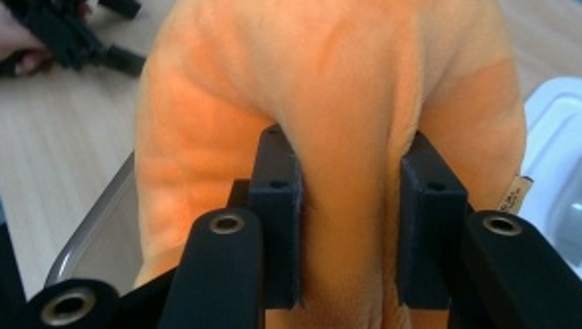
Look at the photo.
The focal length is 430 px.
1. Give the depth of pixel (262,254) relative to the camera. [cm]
6.7 centimeters.
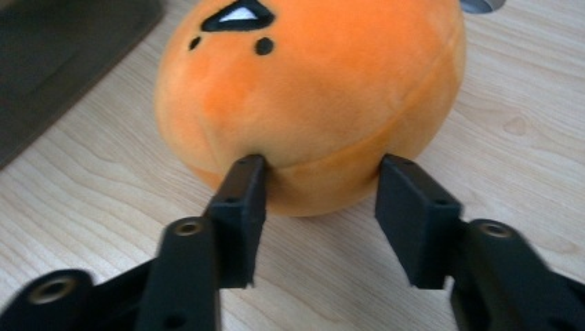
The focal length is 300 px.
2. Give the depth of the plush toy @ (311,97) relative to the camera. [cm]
8.6 centimeters.
